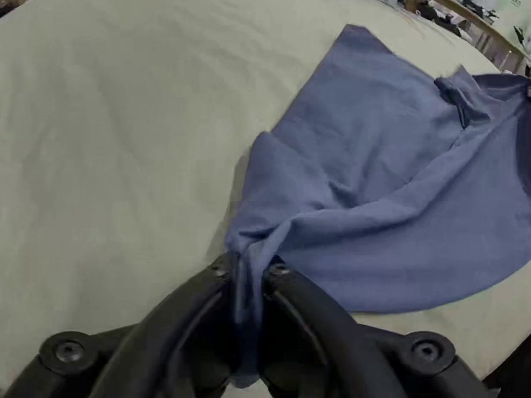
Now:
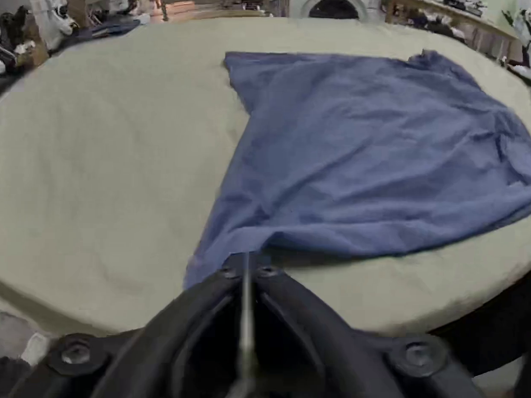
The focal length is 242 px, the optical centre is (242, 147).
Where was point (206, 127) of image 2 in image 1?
[225, 131]
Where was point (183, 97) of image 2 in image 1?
[187, 72]
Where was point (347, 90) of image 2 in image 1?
[401, 99]
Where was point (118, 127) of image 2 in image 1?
[88, 113]
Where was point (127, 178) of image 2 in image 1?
[98, 217]
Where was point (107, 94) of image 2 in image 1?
[81, 55]
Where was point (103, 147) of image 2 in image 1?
[64, 147]
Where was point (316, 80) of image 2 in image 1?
[366, 76]
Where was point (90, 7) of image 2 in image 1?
out of view
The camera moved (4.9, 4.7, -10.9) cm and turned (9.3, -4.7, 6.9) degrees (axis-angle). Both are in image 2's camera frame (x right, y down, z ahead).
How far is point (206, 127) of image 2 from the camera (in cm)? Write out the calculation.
In image 1: (225, 131)
Lens distortion: small
Without the rotation = (225, 131) rotated by (-9.3, 4.7, -6.9) degrees = (245, 171)
Shift in y = 171 - 127 = 44 px
Pixels from centre = 171 - 147 = 24 px
Depth = (focal length * move down - pixels from centre * move ahead) / shift = (242 * 4.7 - 24 * (-10.9)) / 44 = (1137.4 - (-261.6)) / 44 = 1399 / 44 = 31.8 cm
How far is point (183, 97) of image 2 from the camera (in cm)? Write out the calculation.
In image 1: (187, 72)
Lens distortion: small
Without the rotation = (187, 72) rotated by (-9.3, 4.7, -6.9) degrees = (203, 120)
Shift in y = 120 - 97 = 23 px
Pixels from centre = 120 - 147 = -27 px
Depth = (focal length * move down - pixels from centre * move ahead) / shift = (242 * 4.7 - (-27) * (-10.9)) / 23 = (1137.4 - 294.3) / 23 = 843.1 / 23 = 36.7 cm
